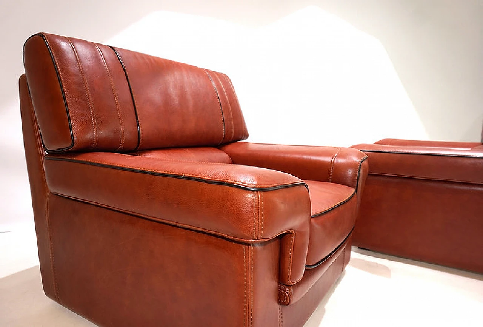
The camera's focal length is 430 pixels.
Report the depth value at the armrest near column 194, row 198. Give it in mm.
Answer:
It's roughly 1003 mm from the lens.
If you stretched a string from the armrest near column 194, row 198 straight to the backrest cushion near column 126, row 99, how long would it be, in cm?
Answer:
Straight line: 57.5 cm.
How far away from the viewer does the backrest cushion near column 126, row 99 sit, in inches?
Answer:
Approximately 55.9 in.
